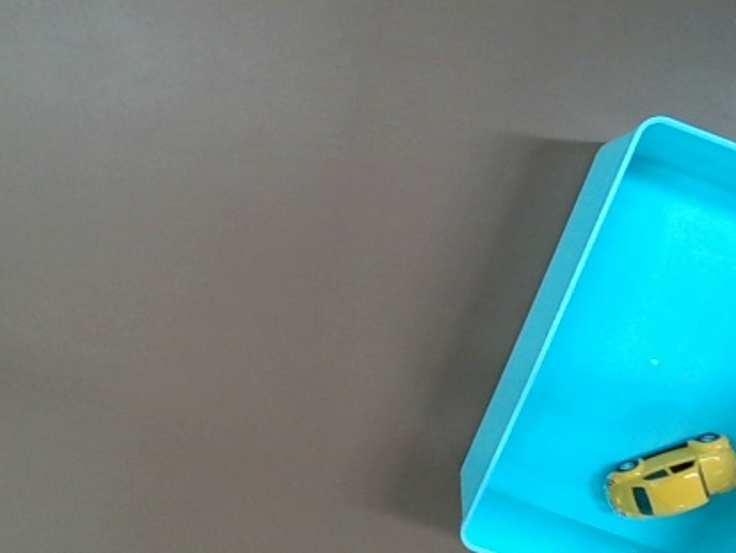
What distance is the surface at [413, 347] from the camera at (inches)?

22.6

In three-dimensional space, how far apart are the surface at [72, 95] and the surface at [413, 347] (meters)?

0.342

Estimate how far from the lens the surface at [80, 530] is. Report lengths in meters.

0.601

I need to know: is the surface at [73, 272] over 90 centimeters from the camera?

no

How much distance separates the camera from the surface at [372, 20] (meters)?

0.539

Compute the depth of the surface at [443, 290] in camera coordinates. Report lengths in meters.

0.567

